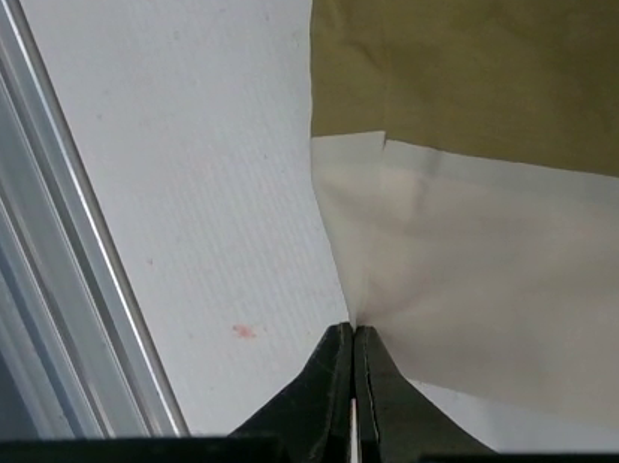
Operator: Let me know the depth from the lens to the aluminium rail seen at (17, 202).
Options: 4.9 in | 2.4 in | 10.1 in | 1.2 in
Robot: 10.1 in
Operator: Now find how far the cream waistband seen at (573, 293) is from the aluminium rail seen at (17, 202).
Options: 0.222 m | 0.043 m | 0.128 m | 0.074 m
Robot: 0.222 m
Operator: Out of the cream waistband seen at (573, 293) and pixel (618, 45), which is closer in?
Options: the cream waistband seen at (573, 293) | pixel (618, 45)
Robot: pixel (618, 45)
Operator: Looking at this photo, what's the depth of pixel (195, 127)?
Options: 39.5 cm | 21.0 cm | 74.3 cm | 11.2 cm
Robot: 21.0 cm
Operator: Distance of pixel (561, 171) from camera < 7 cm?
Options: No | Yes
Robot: No
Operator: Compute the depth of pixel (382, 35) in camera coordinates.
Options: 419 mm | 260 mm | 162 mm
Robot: 162 mm
